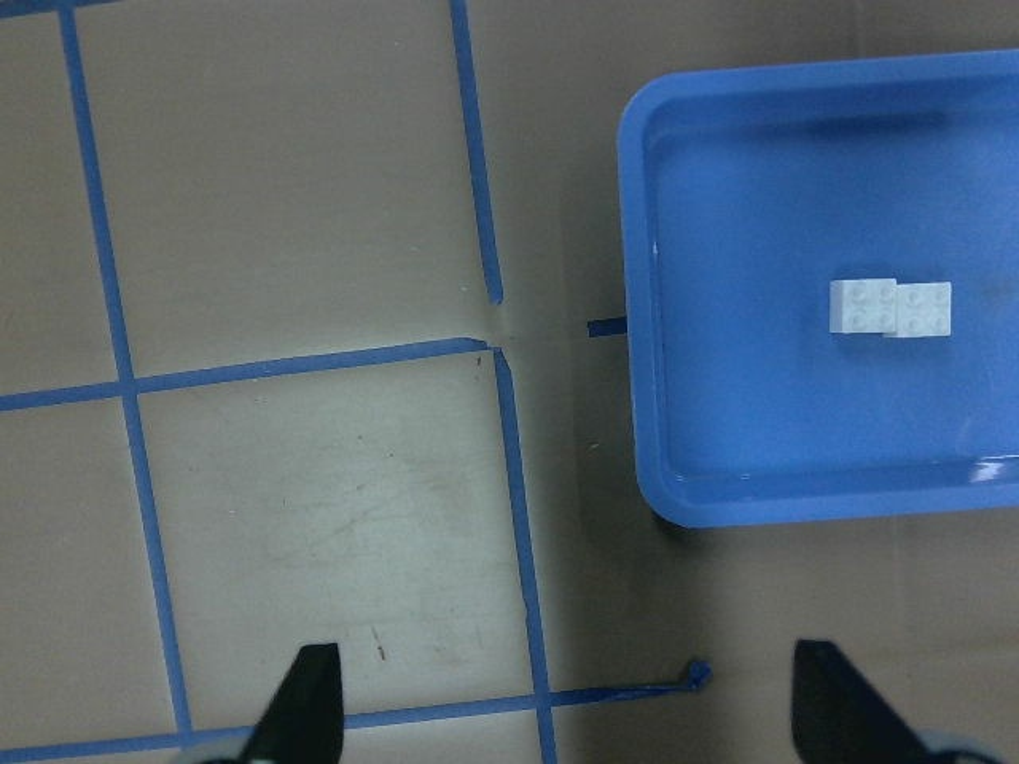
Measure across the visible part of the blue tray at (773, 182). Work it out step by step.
Actual span ≈ 26.5 cm
Opposite edges: (816, 64), (842, 517)
Span in pixels = √((842 - 816)² + (517 - 64)²) = 454 px
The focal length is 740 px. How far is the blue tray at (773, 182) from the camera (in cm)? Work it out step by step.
Depth = focal length × actual span / span in pixels = 740 × 26.5 / 454 = 43.2 cm
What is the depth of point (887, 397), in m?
0.47
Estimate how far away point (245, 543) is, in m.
0.48
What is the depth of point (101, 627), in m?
0.49
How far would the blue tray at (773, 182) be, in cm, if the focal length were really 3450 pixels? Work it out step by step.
Depth = focal length × actual span / span in pixels = 3450 × 26.5 / 454 = 201.4 cm
